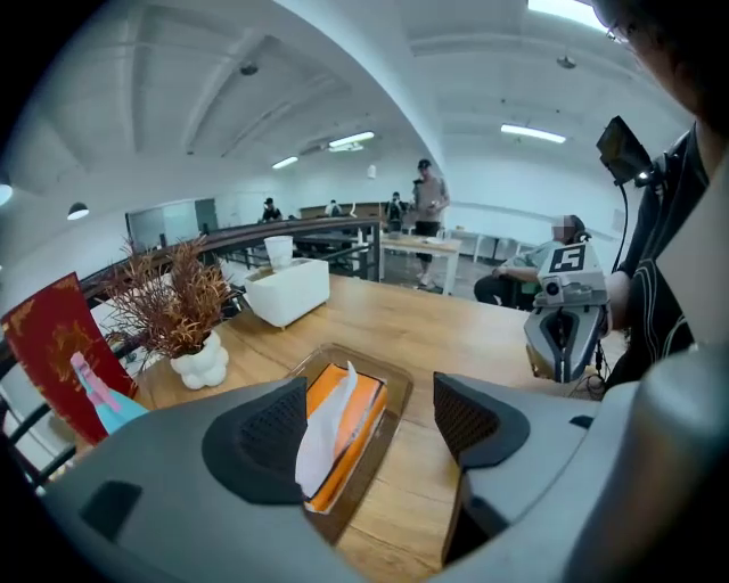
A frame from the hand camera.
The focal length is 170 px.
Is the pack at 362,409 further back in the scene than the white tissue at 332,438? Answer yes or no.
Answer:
Yes.
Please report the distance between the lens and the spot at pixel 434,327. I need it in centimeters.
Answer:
Approximately 42.9 centimeters.
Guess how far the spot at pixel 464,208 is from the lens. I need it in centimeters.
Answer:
It's roughly 373.5 centimeters from the lens.
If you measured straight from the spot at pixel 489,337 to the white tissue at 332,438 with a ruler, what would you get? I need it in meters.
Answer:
Straight line: 0.416 meters.
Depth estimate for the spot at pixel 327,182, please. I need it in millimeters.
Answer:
Maybe 4688 millimeters.
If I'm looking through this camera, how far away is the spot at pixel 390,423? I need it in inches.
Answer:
I'd say 8.6 inches.
